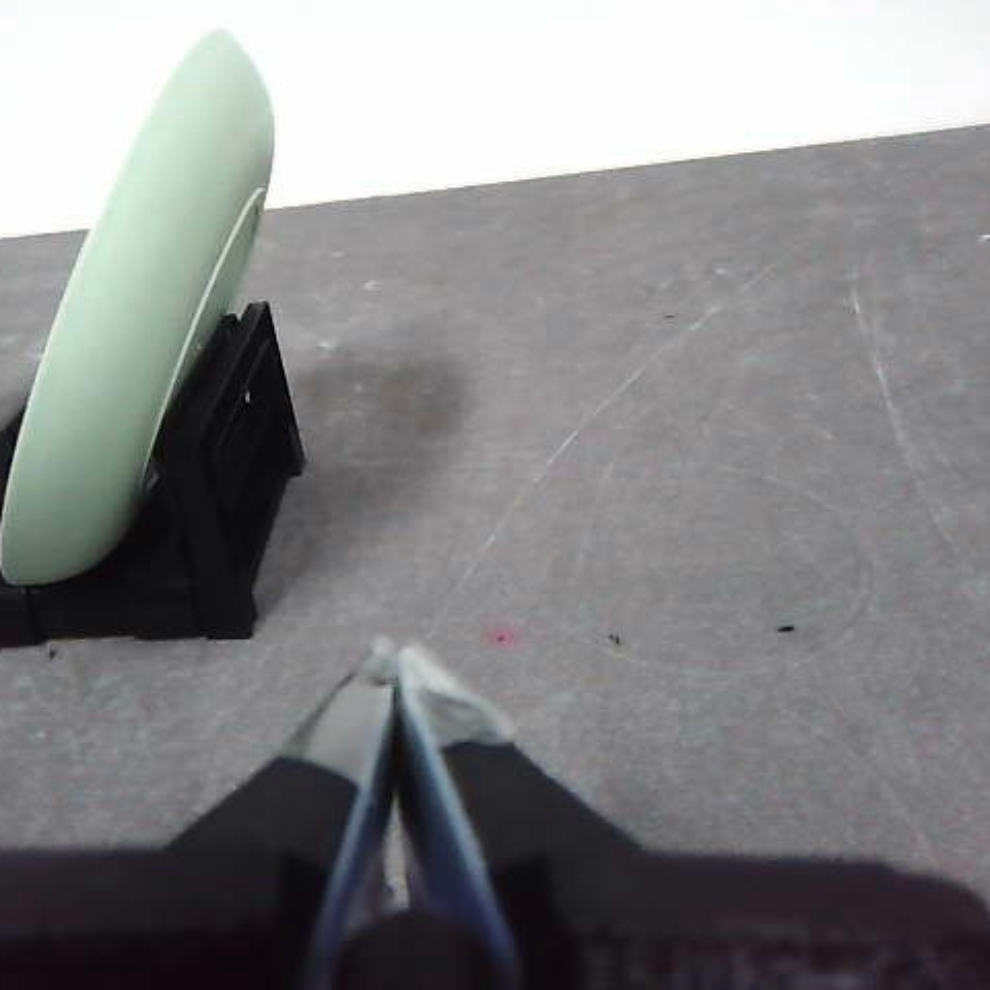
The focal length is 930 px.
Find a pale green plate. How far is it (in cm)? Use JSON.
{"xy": [163, 258], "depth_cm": 24.7}
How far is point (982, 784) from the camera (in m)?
0.240
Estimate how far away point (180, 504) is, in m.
0.297
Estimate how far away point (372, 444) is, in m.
0.425
